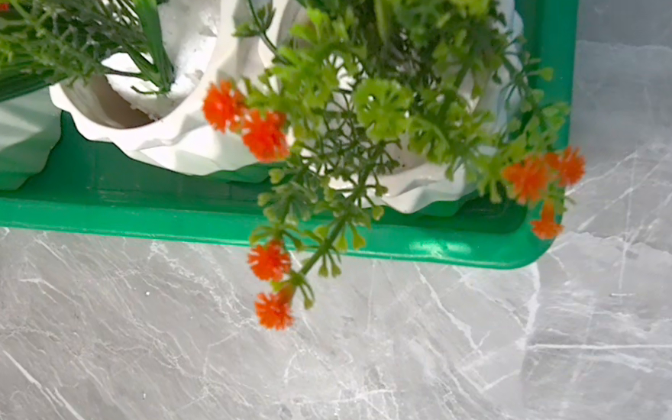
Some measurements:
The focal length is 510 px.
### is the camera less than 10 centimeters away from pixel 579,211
no

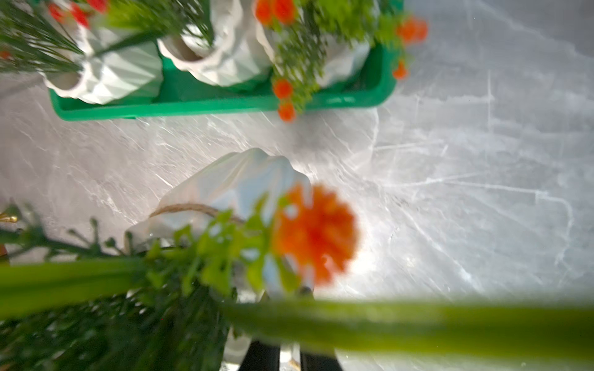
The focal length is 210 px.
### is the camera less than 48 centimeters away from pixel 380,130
yes

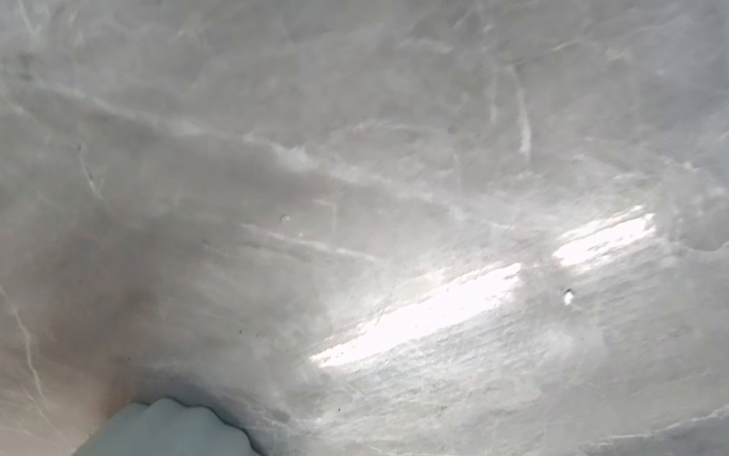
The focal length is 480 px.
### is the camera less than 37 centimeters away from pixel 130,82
yes

